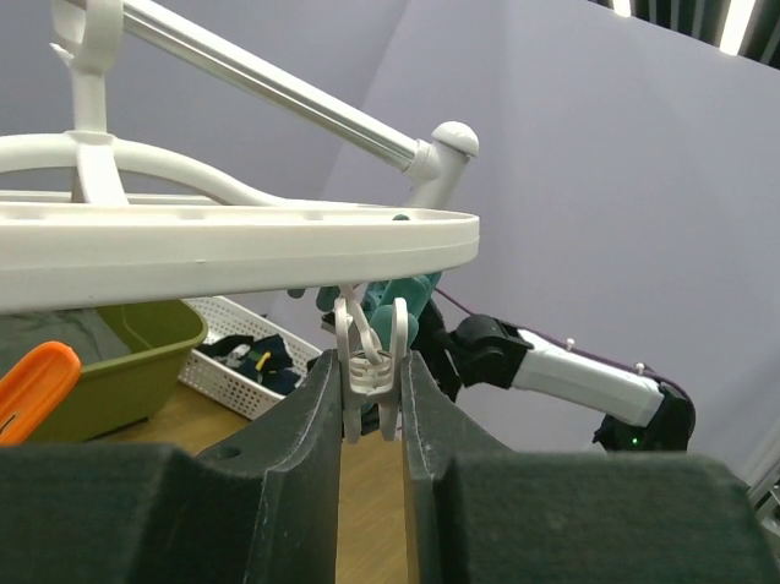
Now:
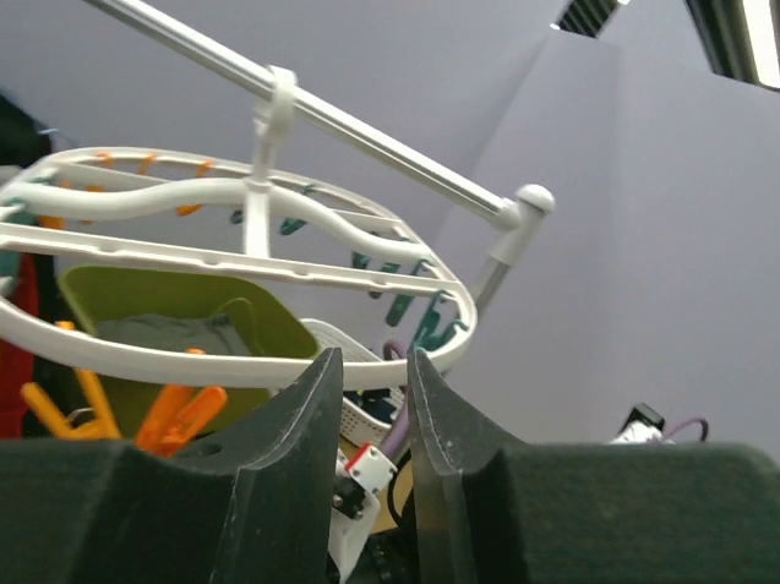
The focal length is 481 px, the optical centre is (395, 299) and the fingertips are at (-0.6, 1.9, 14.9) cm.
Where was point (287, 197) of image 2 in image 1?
[138, 149]
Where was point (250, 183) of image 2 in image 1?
[78, 133]
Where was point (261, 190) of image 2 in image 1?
[98, 141]
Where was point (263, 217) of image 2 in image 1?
[111, 173]
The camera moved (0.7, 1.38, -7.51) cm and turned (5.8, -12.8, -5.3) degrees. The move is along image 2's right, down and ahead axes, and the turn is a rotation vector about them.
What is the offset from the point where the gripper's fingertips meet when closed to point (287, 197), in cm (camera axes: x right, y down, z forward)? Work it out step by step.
Match in image 1: (138, 149)
Lens distortion: too large to triangulate
Estimated depth ≈ 38.1 cm
Right of the camera = (x − centre x) × depth ÷ focal length = (287 − 395) × 38.1 ÷ 481 = -8.6 cm
Down from the camera = (y − centre y) × depth ÷ focal length = (197 − 299) × 38.1 ÷ 481 = -8.1 cm
Offset = (right, down, depth) − fingertips = (-8.6, -8.1, 38.1) − (-0.6, 1.9, 14.9) = (-8.0, -10.0, 23.2) cm
If I closed now, would that point be between the fingertips? no
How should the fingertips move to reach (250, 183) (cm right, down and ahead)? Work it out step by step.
Match in image 1: (78, 133)
Lens distortion: too large to triangulate
Estimated depth ≈ 37.0 cm
Right of the camera = (x − centre x) × depth ÷ focal length = (250 − 395) × 37.0 ÷ 481 = -11.2 cm
Down from the camera = (y − centre y) × depth ÷ focal length = (183 − 299) × 37.0 ÷ 481 = -8.9 cm
Offset = (right, down, depth) − fingertips = (-11.2, -8.9, 37.0) − (-0.6, 1.9, 14.9) = (-10.6, -10.8, 22.1) cm
If I closed now, would that point be between the fingertips? no
